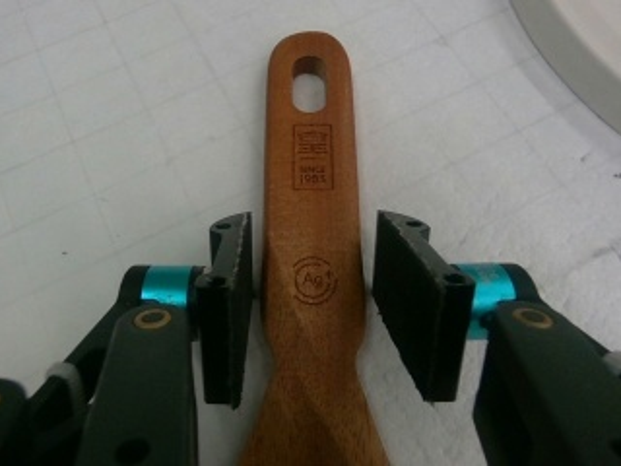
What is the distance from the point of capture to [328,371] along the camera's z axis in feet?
0.32

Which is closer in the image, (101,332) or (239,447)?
(101,332)

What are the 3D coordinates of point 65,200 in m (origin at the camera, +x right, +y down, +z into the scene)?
(-0.070, -0.009, 0.113)

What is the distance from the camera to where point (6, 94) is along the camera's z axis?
12.4cm

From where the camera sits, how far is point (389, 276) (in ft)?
0.29

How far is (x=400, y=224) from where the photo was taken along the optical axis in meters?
0.09

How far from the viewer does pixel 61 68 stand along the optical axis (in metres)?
0.13

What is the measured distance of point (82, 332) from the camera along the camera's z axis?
0.335 ft

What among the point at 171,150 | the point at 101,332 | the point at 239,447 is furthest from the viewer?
the point at 171,150

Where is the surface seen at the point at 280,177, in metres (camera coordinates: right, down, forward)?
(-0.008, -0.014, 0.109)

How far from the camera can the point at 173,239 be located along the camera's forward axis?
11.1 centimetres

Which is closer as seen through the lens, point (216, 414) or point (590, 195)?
point (216, 414)

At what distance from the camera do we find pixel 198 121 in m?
0.12

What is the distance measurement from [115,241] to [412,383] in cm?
8.4

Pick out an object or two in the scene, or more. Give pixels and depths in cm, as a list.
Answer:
- handle (311, 146): 11.3 cm

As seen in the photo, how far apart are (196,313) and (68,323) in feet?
0.17

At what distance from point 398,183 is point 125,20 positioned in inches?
4.11

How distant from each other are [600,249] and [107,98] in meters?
0.15
